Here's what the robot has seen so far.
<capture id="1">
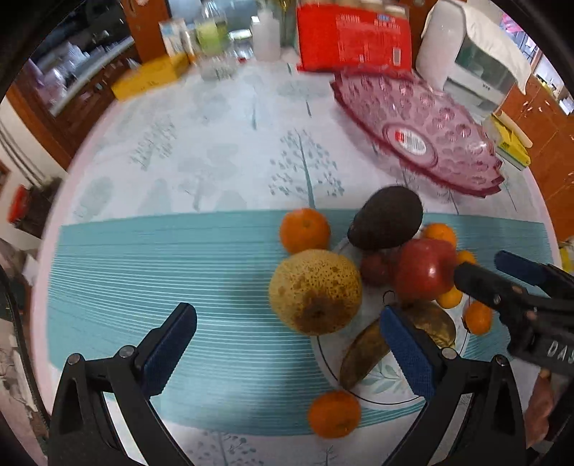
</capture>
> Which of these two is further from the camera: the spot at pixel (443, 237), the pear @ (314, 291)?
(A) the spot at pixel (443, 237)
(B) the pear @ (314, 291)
A
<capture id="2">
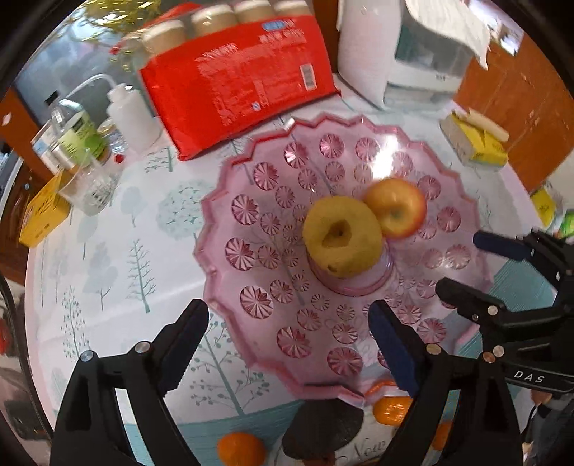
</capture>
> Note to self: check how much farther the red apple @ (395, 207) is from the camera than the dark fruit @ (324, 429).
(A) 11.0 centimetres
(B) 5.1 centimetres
B
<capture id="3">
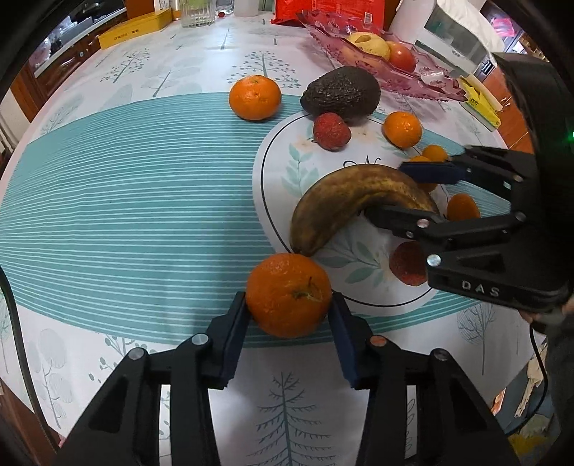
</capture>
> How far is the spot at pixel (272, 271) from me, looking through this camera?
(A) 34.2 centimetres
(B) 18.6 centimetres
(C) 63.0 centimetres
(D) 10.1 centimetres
D
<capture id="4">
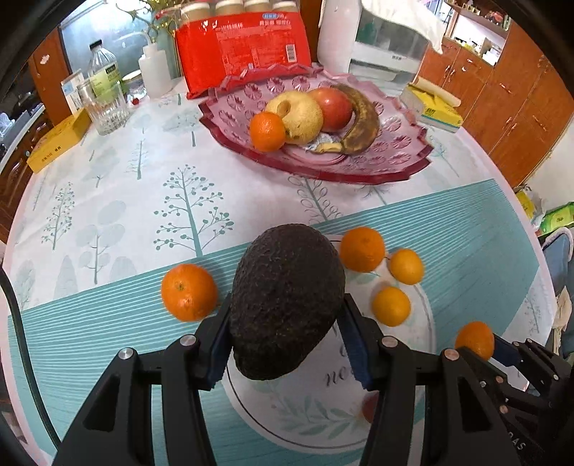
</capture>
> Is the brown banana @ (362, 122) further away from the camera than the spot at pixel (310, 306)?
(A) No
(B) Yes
B
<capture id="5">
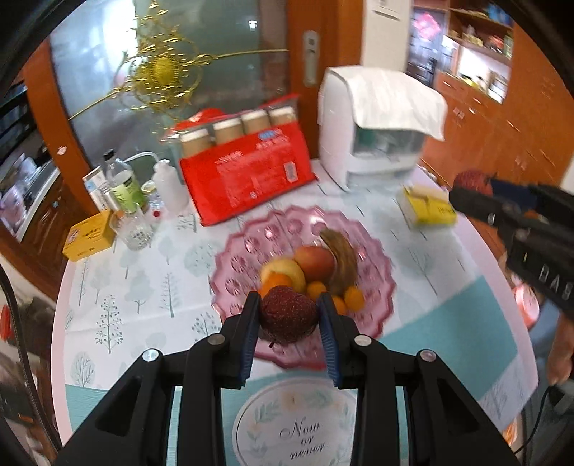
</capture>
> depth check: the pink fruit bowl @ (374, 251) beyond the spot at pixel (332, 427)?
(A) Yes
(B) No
A
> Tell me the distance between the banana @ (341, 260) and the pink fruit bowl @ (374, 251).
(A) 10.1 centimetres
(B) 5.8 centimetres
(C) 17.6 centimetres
B
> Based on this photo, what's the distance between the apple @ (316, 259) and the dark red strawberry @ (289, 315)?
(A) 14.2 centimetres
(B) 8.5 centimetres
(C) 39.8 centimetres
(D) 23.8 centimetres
D
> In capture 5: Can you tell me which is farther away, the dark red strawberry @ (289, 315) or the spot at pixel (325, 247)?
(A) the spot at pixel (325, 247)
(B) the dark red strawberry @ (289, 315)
A
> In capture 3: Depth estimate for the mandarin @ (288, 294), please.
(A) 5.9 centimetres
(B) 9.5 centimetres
B
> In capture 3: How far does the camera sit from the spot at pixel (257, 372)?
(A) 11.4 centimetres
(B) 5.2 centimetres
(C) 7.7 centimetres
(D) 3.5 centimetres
A
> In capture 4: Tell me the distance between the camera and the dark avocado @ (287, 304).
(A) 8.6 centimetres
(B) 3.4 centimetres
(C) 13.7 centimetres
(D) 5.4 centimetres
A
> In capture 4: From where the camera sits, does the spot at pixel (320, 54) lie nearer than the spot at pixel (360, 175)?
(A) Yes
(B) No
B
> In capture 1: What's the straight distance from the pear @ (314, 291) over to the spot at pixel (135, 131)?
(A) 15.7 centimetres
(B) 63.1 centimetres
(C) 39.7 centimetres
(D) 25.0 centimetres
C
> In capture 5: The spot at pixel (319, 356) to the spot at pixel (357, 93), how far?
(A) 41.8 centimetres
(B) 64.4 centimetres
A
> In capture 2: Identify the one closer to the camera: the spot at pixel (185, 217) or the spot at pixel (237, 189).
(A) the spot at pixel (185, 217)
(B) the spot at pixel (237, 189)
B
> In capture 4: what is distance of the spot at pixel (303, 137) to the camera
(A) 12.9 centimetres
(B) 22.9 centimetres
B
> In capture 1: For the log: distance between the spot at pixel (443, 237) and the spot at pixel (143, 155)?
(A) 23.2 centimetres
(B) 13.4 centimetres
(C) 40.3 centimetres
C
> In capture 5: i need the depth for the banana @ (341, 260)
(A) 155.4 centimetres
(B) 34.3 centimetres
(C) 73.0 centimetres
B
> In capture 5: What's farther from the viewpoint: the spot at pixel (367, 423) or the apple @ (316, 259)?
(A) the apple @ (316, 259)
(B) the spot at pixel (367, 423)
A
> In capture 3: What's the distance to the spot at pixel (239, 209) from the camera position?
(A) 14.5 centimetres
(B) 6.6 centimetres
A
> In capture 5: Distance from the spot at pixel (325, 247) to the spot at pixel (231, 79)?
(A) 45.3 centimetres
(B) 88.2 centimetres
A
